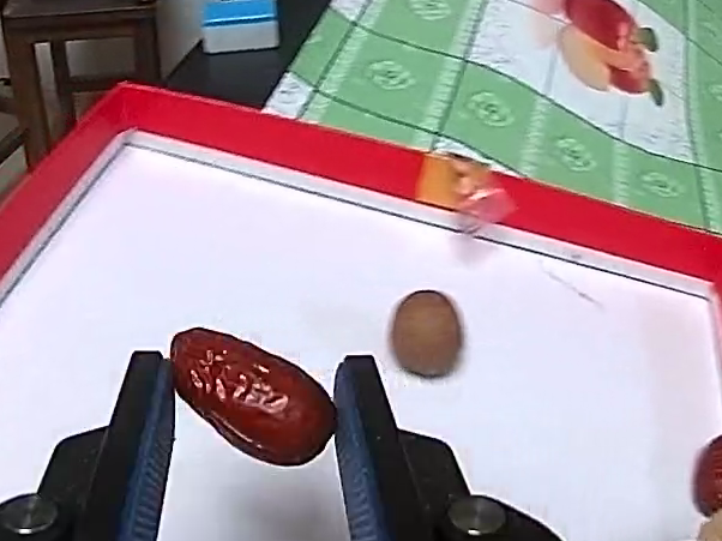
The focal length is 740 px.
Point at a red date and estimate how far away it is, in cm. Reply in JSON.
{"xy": [251, 409], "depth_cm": 11.9}
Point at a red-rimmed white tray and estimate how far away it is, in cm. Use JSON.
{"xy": [599, 240], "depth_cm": 25.6}
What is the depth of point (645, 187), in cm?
31.6
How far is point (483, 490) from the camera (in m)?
0.186
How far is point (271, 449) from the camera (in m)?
0.118
